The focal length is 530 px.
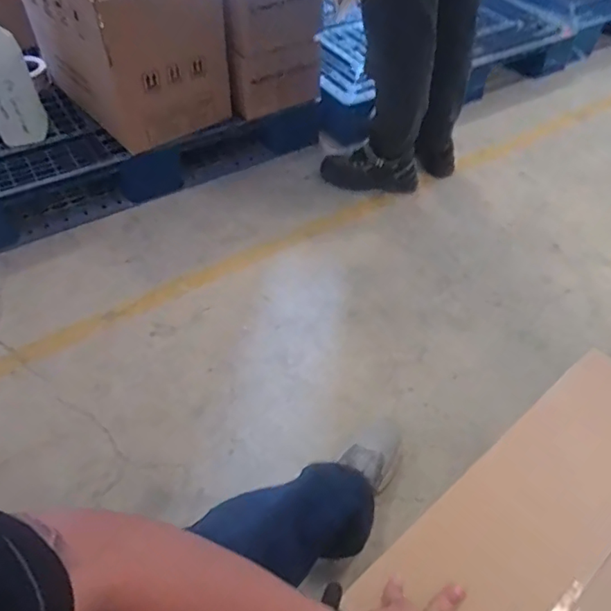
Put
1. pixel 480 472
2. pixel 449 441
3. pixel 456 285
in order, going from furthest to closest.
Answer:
pixel 456 285 → pixel 449 441 → pixel 480 472

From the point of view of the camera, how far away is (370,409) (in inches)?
42.63

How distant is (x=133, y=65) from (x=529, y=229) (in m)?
1.109

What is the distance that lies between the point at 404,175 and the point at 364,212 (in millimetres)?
162

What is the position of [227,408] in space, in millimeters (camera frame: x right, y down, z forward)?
(-157, 208, 1082)

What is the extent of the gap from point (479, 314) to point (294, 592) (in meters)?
0.995

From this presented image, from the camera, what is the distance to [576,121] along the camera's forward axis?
1.783 m

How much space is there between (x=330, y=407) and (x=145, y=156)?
82.3 centimetres

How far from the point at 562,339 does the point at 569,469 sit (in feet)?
2.215

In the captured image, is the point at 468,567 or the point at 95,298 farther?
the point at 95,298

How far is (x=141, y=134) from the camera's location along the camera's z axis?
1342 mm

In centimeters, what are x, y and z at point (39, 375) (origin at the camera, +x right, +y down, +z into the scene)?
(-52.9, 13.8, 107.9)

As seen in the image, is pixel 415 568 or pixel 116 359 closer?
pixel 415 568

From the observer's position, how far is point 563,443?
2.044 feet

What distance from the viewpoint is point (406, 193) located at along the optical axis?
148.9 cm

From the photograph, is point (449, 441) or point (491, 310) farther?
point (491, 310)

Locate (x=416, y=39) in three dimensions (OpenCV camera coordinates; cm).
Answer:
(26.3, -62.9, 121.0)

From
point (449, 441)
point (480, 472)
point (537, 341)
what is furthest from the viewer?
point (537, 341)

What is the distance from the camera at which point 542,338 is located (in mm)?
1210

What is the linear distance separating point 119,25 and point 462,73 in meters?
0.826

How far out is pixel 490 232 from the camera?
56.65 inches

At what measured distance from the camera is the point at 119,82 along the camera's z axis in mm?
1236

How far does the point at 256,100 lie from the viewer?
56.30 inches
